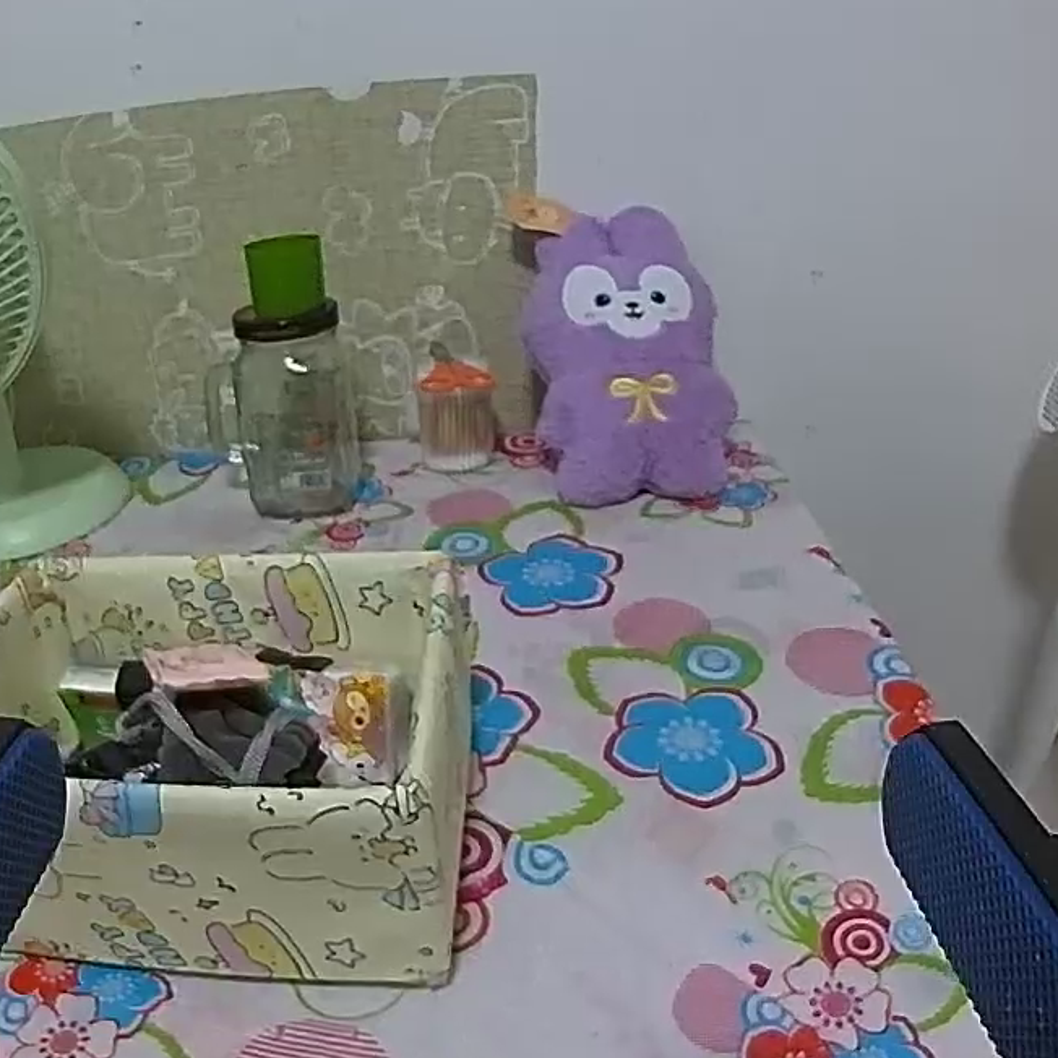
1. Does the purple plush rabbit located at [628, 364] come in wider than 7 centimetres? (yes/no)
yes
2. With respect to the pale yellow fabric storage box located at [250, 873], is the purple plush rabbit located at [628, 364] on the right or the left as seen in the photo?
right
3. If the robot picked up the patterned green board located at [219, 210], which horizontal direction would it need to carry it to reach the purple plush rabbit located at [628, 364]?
right
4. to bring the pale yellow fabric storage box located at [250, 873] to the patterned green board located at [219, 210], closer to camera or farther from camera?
farther
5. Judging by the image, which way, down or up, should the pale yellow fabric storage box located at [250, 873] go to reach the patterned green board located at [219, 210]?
up
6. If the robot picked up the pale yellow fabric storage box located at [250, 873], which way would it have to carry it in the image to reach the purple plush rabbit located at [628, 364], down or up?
up
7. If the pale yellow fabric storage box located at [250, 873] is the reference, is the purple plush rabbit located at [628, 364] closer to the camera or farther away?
farther
